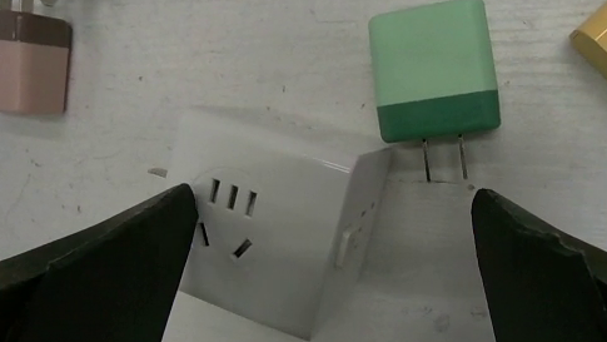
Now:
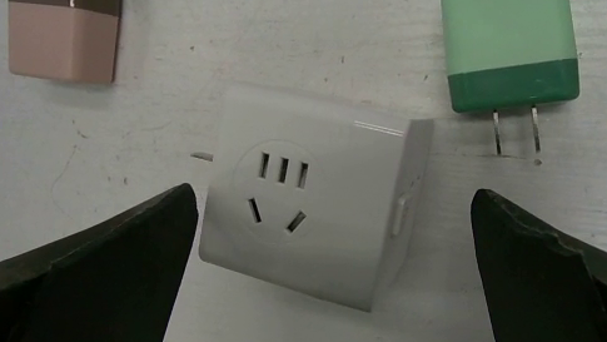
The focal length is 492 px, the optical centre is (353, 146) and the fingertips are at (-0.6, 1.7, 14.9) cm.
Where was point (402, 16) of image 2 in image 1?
[339, 46]
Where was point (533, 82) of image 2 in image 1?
[457, 112]
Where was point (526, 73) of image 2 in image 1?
[449, 104]
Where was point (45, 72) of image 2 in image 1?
out of view
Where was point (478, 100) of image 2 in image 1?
[405, 131]
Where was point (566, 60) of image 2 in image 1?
[486, 92]
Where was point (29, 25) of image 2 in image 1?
out of view
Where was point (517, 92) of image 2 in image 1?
[442, 122]
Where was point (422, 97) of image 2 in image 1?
[359, 124]
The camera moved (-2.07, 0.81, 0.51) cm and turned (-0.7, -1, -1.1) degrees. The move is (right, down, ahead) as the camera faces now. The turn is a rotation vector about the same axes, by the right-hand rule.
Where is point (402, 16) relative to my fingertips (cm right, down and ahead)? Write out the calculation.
Same point in image 1: (339, 46)
Lens distortion: small
Corrected for the turn = (339, 46) rotated by (0.7, 1, 1.1) degrees = (350, 40)
Disparity in x = 350 - 402 = -52 px
Pixels from centre = 350 - 353 = -3 px
Depth = (focal length × move right - pixels from centre × move ahead) / disparity = (492 × (-2.07) - (-3) × 0.51) / (-52) = (-1018.44 - (-1.53)) / (-52) = -1016.91 / (-52) = 19.6 cm
Right of the camera = (x - centre x) × depth / focal length = (402 - 353) × 19.6 / 492 = 2.0 cm
Down from the camera = (y - centre y) × depth / focal length = (16 - 146) × 19.6 / 492 = -5.2 cm
Offset = (right, down, depth) - fingertips = (2.0, -5.2, 19.6) - (-0.6, 1.7, 14.9) = (2.6, -6.9, 4.7) cm
Between the fingers? no
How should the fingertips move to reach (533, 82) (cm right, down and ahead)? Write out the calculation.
Same point in image 1: (457, 112)
Lens distortion: small
Corrected for the turn = (457, 112) rotated by (0.7, 1, 1.1) degrees = (467, 108)
Disparity in x = 467 - 533 = -66 px
Pixels from centre = 467 - 353 = 114 px
Depth = (focal length × move right - pixels from centre × move ahead) / disparity = (492 × (-2.07) - 114 × 0.51) / (-66) = (-1018.44 - 58.14) / (-66) = -1076.58 / (-66) = 16.3 cm
Right of the camera = (x - centre x) × depth / focal length = (533 - 353) × 16.3 / 492 = 6.0 cm
Down from the camera = (y - centre y) × depth / focal length = (82 - 146) × 16.3 / 492 = -2.1 cm
Offset = (right, down, depth) - fingertips = (6.0, -2.1, 16.3) - (-0.6, 1.7, 14.9) = (6.6, -3.8, 1.4) cm
Between the fingers? no
